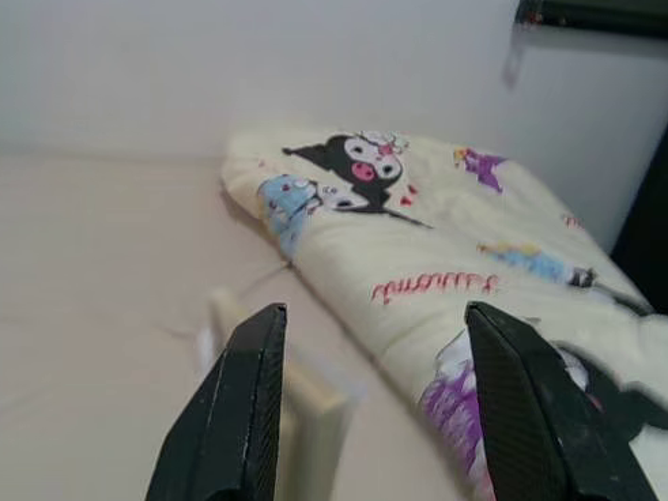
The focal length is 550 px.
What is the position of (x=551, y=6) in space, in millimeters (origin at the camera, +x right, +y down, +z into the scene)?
(402, -451, 1035)

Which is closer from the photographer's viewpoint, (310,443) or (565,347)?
(310,443)

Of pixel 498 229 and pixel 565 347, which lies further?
pixel 498 229

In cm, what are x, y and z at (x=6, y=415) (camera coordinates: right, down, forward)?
(-32.0, 16.1, 53.4)

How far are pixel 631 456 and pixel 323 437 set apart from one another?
30.5 cm

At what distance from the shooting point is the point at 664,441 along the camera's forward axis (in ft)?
1.491

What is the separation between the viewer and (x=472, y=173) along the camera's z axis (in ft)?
3.408

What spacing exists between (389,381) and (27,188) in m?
0.680

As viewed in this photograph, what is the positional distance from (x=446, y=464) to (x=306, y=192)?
0.413 meters

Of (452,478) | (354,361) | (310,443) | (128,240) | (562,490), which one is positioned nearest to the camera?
(562,490)

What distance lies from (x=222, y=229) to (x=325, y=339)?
0.964 ft

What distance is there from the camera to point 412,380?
0.576m

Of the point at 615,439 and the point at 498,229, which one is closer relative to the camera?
the point at 615,439

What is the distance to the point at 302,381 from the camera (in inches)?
14.30

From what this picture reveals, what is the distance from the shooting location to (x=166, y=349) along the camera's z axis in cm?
64.6

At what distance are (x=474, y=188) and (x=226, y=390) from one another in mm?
974

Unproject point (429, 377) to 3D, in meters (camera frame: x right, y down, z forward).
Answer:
(0.094, 0.126, 0.552)

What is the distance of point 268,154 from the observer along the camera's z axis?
950 millimetres

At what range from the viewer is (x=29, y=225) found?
2.713 ft

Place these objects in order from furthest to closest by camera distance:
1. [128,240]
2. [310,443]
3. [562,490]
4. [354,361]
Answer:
[128,240], [354,361], [310,443], [562,490]

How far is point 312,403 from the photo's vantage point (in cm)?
35.0

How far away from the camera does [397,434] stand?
0.573 metres

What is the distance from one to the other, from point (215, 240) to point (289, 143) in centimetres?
24.5
